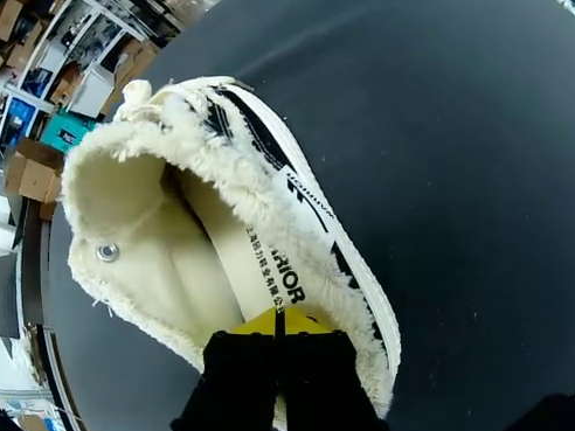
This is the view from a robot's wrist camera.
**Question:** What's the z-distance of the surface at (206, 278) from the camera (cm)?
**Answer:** approx. 11.3 centimeters

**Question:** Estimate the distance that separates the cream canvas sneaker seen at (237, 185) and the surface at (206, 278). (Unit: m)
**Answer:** approx. 0.072 meters

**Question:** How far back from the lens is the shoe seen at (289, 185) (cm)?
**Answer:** approx. 8.9 centimeters

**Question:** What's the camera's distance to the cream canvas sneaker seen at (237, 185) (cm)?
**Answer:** approx. 5.9 centimeters

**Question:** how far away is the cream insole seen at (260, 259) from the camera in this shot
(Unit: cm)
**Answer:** approx. 11.3 centimeters

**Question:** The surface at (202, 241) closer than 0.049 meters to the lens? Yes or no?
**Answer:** no

